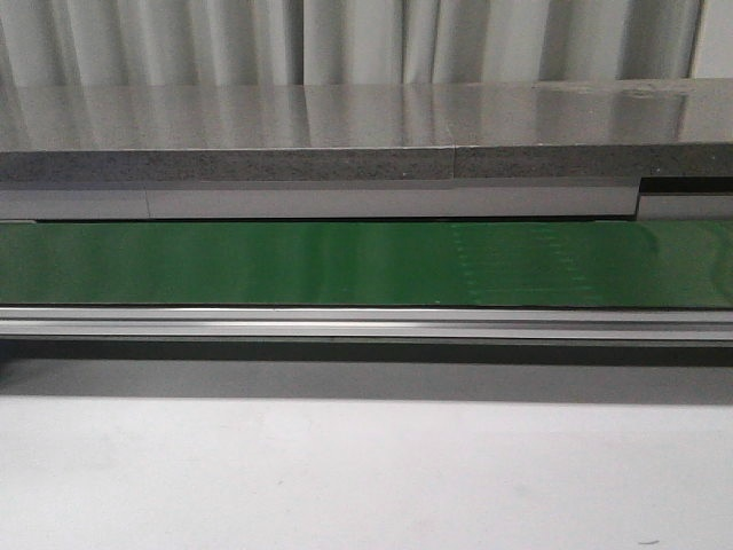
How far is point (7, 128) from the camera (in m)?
1.362
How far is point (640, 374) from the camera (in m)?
0.395
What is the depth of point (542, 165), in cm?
64.4
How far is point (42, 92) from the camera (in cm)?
128.0
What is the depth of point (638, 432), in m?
0.343
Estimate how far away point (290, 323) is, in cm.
36.7
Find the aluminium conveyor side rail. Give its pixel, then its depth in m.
(289, 323), 0.367 m
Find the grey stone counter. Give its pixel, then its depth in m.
(682, 128), 1.198 m
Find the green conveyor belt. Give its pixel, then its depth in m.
(585, 264), 0.404 m
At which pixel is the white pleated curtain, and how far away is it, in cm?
(44, 42), 127.2 cm
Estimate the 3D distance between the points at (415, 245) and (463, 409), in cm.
13.5
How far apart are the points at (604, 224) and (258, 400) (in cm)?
31.2
